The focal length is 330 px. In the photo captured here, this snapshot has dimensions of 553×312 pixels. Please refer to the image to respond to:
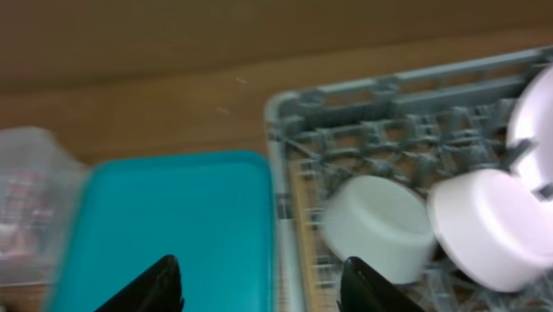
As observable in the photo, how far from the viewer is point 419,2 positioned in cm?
49.0

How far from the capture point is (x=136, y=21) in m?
0.514

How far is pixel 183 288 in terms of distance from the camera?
0.423m

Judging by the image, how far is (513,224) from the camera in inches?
12.11

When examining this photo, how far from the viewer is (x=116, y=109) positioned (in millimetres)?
601

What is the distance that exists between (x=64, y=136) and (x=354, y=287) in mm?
658

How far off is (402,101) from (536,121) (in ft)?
0.453

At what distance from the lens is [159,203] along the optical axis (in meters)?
0.488

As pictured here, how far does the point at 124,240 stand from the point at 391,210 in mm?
367

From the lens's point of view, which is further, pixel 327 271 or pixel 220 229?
pixel 220 229

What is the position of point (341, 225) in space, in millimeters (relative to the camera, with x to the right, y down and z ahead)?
(63, 68, 326)

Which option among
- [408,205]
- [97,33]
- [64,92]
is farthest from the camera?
[64,92]

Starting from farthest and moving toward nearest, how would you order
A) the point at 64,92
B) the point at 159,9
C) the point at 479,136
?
1. the point at 64,92
2. the point at 159,9
3. the point at 479,136

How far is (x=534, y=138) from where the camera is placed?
1.166 feet

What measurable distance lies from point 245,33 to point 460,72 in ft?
1.042

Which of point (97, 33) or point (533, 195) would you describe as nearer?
point (533, 195)

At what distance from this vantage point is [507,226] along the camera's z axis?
1.000 feet

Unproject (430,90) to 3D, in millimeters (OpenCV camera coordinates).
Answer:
(195, -84, 429)

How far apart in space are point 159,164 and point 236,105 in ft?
0.525

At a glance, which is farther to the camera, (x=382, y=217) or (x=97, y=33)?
(x=97, y=33)

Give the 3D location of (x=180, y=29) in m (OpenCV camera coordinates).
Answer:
(-0.156, -0.207, 0.529)

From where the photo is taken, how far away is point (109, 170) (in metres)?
0.520

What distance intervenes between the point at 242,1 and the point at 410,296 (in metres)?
0.447
